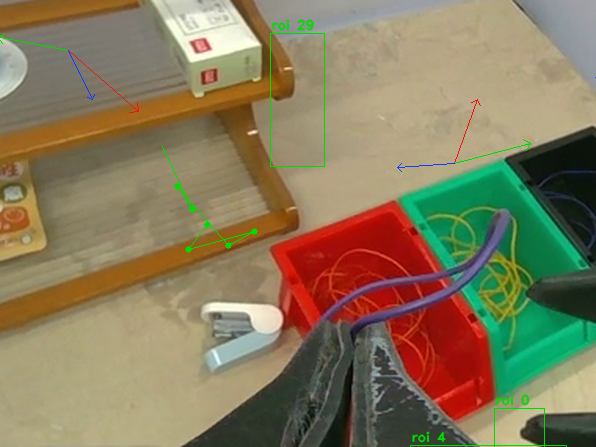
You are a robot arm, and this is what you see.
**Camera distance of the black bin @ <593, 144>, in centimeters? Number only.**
64.7

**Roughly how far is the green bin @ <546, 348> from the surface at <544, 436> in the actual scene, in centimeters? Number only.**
35.7

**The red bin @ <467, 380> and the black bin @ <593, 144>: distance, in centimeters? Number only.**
28.5

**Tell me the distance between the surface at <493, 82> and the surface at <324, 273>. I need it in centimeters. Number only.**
37.8

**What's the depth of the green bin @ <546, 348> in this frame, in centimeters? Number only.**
54.8

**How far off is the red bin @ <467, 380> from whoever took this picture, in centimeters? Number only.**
53.1

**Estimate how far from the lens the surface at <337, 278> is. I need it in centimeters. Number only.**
56.6

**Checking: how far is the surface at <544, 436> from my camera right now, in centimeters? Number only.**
21.6

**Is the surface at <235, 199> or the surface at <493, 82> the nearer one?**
surface at <235, 199>

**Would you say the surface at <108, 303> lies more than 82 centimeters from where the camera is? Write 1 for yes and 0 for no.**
0

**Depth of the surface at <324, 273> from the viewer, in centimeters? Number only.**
56.1

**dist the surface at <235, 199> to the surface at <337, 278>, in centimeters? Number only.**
14.3

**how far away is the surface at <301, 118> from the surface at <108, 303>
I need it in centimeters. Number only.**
27.6

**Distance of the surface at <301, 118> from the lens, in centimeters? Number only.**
72.2

